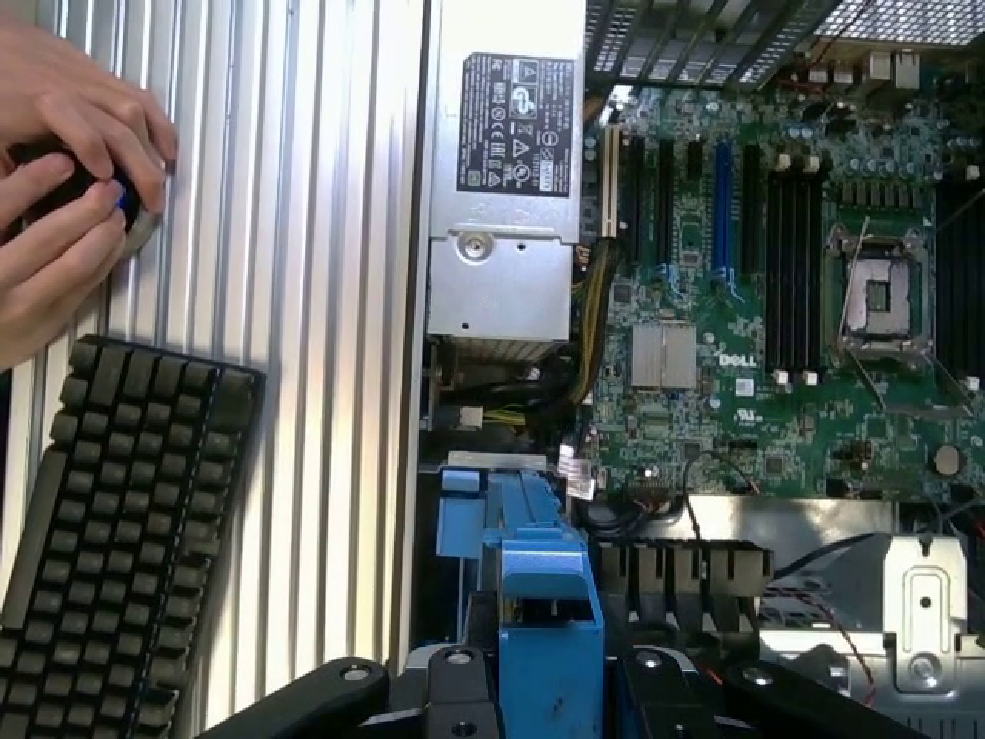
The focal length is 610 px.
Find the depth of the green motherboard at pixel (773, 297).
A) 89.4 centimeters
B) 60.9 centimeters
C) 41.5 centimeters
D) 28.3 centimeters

C)

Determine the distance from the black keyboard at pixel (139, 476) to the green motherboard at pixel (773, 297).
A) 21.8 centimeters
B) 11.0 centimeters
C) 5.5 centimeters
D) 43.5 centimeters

D)

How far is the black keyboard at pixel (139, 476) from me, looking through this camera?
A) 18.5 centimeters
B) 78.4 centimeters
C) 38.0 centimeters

C)

